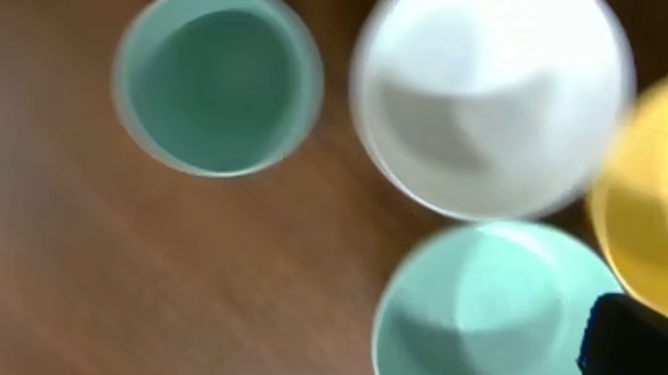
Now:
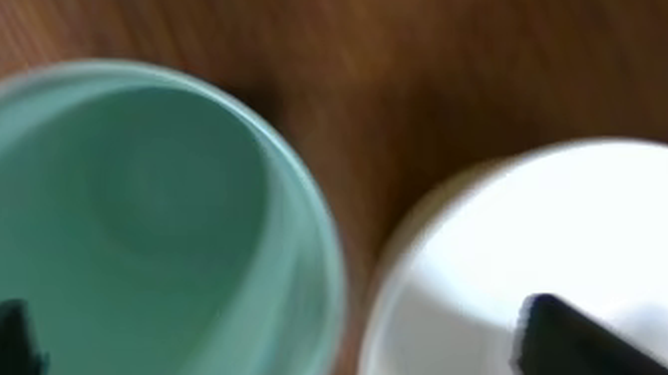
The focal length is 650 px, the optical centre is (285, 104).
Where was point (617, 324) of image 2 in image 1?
[521, 80]
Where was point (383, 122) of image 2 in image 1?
[342, 0]
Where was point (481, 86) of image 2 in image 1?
out of view
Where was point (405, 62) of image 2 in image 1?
out of view
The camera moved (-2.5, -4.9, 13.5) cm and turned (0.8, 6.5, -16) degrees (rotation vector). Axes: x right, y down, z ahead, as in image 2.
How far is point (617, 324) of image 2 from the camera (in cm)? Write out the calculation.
Same point in image 1: (521, 80)
Lens distortion: small
With the camera's turn undone = (521, 80) rotated by (-0.8, -6.5, 16) degrees = (438, 143)
Disparity in y = 143 - 324 = -181 px
Pixels from centre = 143 - 104 = 39 px
Depth = (focal length · move down - pixels from centre · move ahead) / disparity = (650 · (-4.9) - 39 · 13.5) / (-181) = (-3185 - 526.5) / (-181) = -3711.5 / (-181) = 20.5 cm
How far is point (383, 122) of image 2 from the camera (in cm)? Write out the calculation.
Same point in image 1: (342, 0)
Lens distortion: small
With the camera's turn undone = (342, 0) rotated by (-0.8, -6.5, 16) degrees = (294, 19)
Disparity in y = 19 - 122 = -103 px
Pixels from centre = 19 - 104 = -85 px
Depth = (focal length · move down - pixels from centre · move ahead) / disparity = (650 · (-4.9) - (-85) · 13.5) / (-103) = (-3185 - (-1147.5)) / (-103) = -2037.5 / (-103) = 19.8 cm
